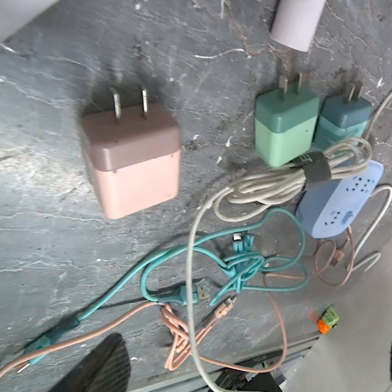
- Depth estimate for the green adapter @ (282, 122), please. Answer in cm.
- Roughly 19.7 cm.
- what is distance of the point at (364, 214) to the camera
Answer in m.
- 0.469 m from the camera.
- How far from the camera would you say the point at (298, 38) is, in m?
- Around 0.169 m.
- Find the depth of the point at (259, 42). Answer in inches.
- I'd say 7.3 in.
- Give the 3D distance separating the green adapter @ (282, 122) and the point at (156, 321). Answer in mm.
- They're about 203 mm apart.
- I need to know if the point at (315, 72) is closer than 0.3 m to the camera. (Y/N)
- Y
